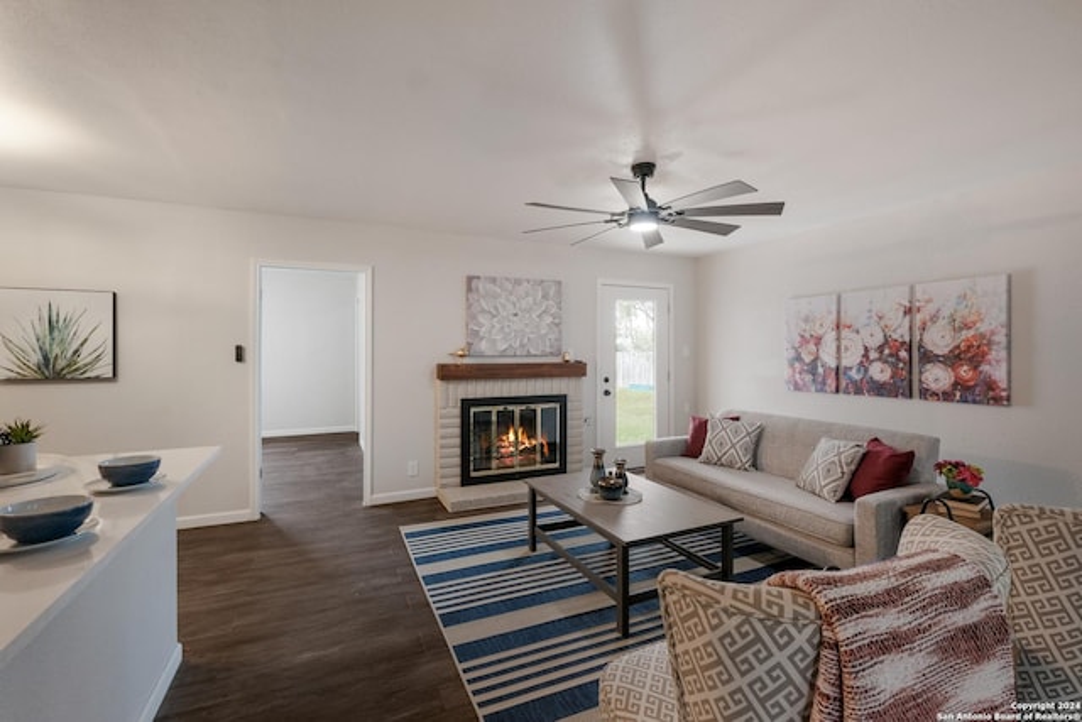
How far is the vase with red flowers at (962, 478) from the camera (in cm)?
259.2
